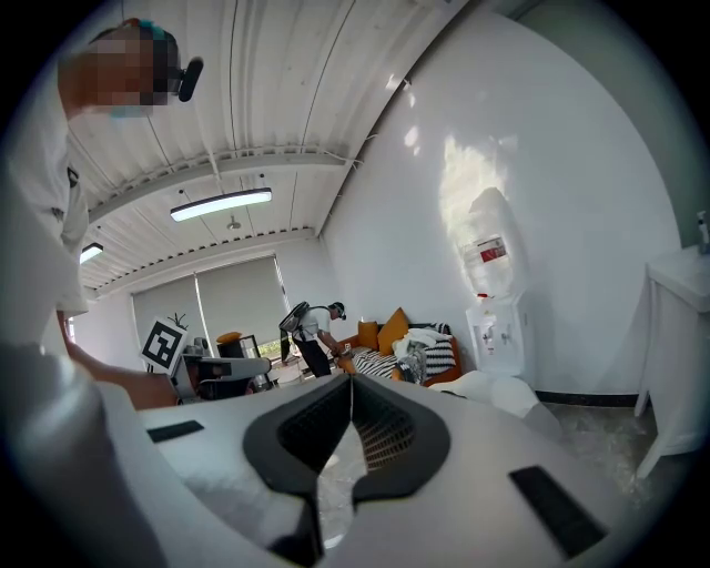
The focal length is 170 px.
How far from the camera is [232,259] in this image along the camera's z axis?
2783 millimetres

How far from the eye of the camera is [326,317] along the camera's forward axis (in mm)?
1952

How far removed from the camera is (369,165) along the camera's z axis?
5.414 feet

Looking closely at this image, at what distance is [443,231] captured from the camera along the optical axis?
1176 millimetres

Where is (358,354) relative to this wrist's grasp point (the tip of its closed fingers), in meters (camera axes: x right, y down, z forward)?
(0.051, 0.733, 1.956)

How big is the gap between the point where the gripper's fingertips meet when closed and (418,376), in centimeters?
112.1

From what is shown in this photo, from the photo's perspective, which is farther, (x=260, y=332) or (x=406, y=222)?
(x=260, y=332)

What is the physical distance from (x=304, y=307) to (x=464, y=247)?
5.659ft

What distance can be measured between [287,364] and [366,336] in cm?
125.3

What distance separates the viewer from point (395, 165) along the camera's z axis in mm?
1353

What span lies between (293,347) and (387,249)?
255.2cm

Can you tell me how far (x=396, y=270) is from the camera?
5.816ft

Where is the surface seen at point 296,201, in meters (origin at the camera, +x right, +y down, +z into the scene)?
(-0.926, -1.443, 2.388)

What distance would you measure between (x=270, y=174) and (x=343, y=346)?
2.517 metres

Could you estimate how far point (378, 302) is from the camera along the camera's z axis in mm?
2215

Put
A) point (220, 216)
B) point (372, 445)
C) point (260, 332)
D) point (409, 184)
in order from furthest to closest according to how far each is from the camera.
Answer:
1. point (260, 332)
2. point (220, 216)
3. point (409, 184)
4. point (372, 445)

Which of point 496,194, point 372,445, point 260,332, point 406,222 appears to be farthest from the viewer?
point 260,332

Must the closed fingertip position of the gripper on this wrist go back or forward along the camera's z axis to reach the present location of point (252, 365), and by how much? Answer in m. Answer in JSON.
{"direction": "forward", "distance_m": 0.103}

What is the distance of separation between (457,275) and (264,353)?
127.75 inches

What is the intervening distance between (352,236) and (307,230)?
1.419m

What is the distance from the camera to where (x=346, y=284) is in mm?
2972

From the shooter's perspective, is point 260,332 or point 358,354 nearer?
point 358,354

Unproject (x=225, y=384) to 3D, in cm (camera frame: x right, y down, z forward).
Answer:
(-19.1, 13.5, 19.3)

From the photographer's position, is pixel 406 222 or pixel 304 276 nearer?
pixel 406 222

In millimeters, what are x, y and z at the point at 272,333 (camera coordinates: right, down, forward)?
(-1570, 771, 2949)

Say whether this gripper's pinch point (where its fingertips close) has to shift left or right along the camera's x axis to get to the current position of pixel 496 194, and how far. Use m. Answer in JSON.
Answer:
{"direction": "right", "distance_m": 0.860}

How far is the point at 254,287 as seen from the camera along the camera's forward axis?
9.674 ft
